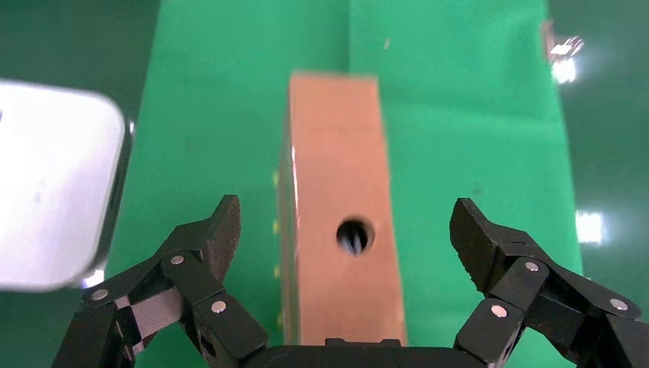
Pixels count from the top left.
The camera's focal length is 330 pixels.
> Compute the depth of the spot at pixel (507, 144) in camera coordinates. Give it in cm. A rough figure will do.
46
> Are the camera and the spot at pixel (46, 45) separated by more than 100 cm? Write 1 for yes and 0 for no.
0
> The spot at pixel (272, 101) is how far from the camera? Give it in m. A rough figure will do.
0.44
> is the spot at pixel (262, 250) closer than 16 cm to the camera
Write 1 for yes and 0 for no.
0
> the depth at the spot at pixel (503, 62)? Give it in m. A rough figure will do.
0.49
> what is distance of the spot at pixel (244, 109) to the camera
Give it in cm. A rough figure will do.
44
